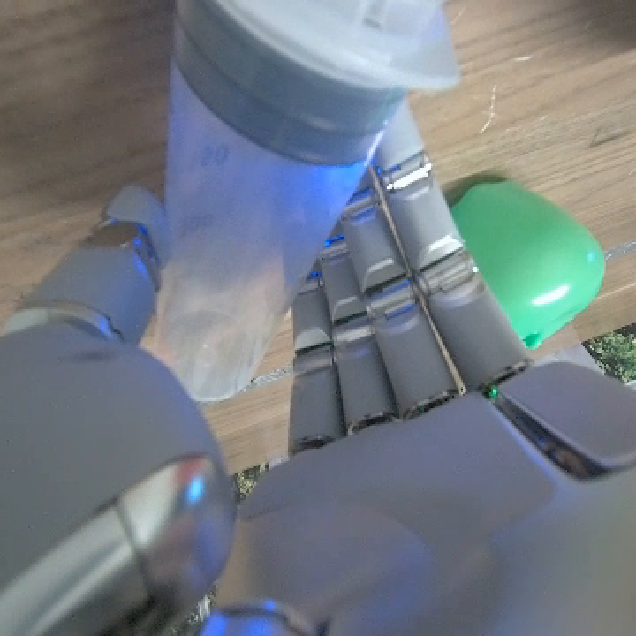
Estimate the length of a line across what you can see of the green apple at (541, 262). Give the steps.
True size ≈ 6.6 cm
Edges: (491, 181), (575, 316)
Size in the image = √((575 − 491)² + (316 − 181)²) = 159 px
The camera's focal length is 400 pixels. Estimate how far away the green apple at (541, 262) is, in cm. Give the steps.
Distance = focal length × true size / size in the image = 400 × 6.6 / 159 = 16.6 cm
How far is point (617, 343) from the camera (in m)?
0.565
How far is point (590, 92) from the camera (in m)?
0.162
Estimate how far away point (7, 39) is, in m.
0.086
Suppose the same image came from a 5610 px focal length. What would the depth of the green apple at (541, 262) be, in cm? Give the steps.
Distance = focal length × true size / size in the image = 5610 × 6.6 / 159 = 232.9 cm
